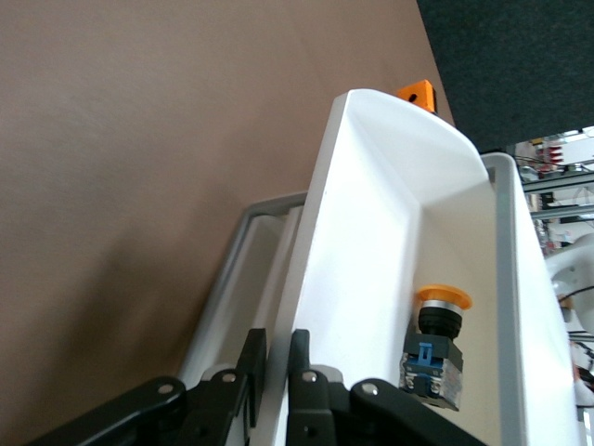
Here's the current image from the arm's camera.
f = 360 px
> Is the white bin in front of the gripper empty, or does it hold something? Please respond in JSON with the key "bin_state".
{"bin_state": "holds something"}
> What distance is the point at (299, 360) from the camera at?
13.3 centimeters
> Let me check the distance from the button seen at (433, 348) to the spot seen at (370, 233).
8.7 centimeters
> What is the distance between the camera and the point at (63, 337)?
27.2 centimeters
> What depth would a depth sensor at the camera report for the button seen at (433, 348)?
23.8 centimeters
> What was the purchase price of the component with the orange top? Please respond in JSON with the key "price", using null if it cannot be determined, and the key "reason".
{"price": null, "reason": "The purchase price cannot be determined from the photo."}
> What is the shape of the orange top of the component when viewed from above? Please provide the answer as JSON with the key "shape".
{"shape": "round"}
